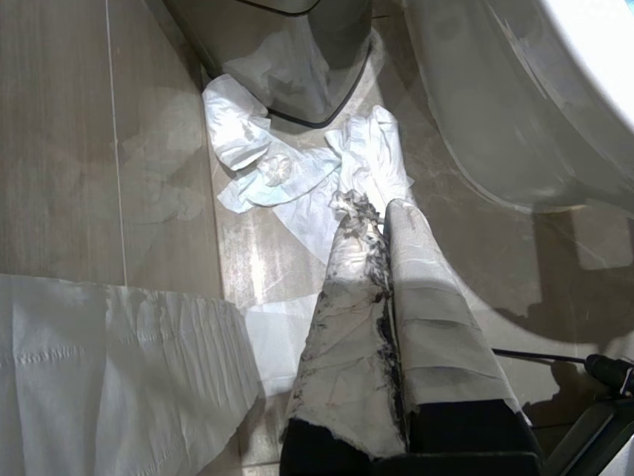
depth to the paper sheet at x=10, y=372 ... 13.5 cm
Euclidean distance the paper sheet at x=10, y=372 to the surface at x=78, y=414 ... 3.6 cm
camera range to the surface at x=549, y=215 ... 68.5 cm
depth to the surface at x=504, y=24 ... 34.0 cm
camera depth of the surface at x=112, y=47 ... 47.3 cm
